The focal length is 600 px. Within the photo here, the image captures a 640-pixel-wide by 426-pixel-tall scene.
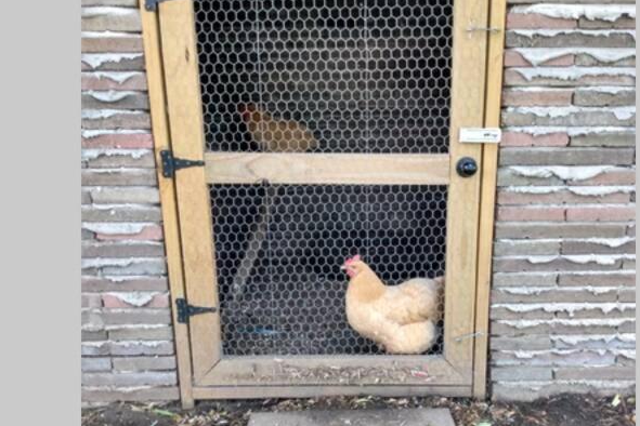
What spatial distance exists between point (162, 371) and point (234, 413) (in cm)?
38

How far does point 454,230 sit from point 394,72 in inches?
30.3

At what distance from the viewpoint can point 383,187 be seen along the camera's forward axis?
8.91ft

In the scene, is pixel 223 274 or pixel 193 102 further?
pixel 223 274

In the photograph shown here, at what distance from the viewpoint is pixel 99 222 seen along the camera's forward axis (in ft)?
8.41

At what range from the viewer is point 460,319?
256cm

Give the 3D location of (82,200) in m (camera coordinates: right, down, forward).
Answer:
(-0.97, -0.05, 2.55)

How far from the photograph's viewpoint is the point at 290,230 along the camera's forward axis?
2.90 meters

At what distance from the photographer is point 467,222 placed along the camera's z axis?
2.46 metres

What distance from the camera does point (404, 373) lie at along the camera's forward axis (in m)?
2.64

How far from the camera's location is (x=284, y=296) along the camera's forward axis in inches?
117

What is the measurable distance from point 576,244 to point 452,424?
925 mm

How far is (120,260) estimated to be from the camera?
102 inches

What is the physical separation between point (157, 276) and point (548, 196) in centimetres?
168

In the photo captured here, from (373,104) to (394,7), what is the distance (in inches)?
19.4

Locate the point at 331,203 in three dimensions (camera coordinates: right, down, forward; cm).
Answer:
(6, -4, 276)

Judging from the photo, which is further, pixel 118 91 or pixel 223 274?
pixel 223 274

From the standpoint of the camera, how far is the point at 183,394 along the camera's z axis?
107 inches

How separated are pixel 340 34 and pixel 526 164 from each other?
1.02 m

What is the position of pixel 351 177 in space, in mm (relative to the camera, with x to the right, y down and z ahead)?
(128, -141, 2444)
